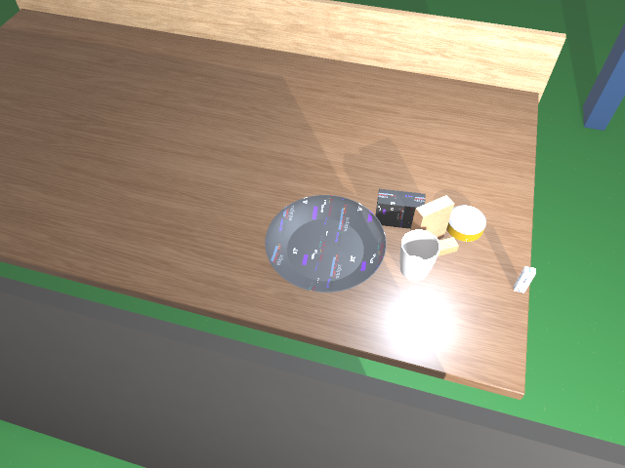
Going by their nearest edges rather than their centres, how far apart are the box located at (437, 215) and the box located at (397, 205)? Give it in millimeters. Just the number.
16

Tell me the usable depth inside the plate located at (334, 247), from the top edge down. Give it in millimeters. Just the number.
32

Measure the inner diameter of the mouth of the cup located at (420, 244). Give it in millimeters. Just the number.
73

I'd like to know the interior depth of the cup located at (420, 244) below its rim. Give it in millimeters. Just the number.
81

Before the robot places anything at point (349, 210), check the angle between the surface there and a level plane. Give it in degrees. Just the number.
34

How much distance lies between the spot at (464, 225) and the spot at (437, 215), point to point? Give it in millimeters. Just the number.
100

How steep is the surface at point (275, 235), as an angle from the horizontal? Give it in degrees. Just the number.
35

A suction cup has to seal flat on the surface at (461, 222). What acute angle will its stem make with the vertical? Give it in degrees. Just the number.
0

